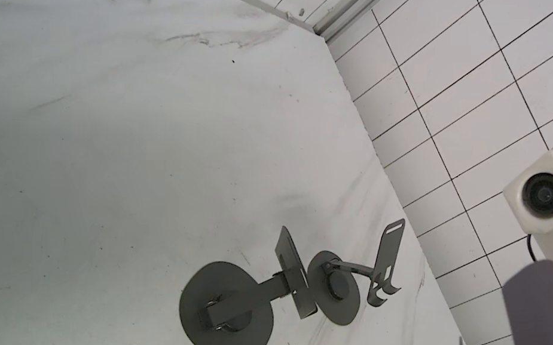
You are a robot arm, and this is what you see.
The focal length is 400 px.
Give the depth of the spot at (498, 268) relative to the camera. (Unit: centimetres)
60.6 centimetres
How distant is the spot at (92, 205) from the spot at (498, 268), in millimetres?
579 millimetres
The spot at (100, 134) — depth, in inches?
14.5 inches
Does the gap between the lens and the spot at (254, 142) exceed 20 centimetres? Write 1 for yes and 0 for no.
1
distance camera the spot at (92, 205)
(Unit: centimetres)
33.2 centimetres
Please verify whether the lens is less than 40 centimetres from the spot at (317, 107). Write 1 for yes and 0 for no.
0
